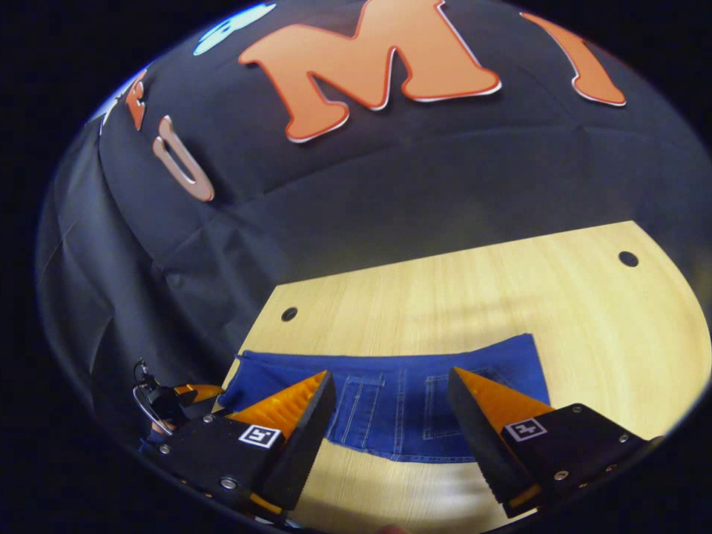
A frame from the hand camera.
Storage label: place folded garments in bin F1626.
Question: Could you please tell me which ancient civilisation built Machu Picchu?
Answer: The Inca

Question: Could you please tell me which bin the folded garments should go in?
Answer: Bin F1626

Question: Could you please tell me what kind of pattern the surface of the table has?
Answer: Light wood grain

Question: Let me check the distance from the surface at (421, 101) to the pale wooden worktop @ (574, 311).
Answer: 44.3 cm

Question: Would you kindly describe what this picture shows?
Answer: A gripper with black and orange fingers is held over blue denim clothing on a light wooden table, with large letters on a black backdrop behind it.

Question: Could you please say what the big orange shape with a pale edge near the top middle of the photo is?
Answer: It is a large letter M.

